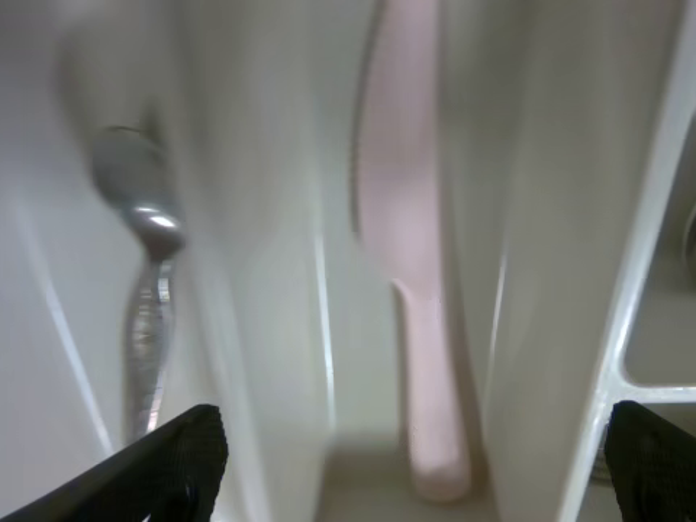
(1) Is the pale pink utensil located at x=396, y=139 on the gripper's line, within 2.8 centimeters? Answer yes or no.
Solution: No
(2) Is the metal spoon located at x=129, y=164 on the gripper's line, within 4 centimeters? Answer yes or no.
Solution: No
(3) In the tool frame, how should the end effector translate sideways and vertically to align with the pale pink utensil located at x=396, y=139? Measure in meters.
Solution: Left by 0.005 meters; up by 0.047 meters
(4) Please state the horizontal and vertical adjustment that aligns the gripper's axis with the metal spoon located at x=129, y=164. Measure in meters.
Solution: Left by 0.074 meters; up by 0.042 meters
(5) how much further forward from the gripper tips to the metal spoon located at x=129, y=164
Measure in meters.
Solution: Approximately 0.049 meters
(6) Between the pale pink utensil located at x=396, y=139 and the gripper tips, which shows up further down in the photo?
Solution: The gripper tips
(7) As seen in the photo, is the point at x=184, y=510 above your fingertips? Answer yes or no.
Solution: No
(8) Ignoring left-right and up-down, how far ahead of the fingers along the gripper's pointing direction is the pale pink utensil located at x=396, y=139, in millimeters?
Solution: Approximately 51 millimeters
